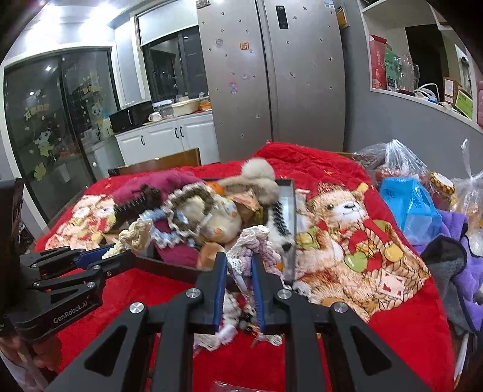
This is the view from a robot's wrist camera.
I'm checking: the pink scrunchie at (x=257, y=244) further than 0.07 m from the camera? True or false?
True
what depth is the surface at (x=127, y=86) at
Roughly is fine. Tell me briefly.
The surface at (x=127, y=86) is at a depth of 165 cm.
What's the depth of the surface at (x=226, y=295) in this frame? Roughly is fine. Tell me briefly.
In this image, the depth of the surface at (x=226, y=295) is roughly 19 cm.
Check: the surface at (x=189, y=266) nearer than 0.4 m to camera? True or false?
True
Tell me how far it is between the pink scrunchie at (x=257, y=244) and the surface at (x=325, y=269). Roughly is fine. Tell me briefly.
The Euclidean distance from the pink scrunchie at (x=257, y=244) to the surface at (x=325, y=269) measures 14 cm.
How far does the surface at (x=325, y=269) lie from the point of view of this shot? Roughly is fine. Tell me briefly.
The estimated depth of the surface at (x=325, y=269) from the camera is 21 cm.
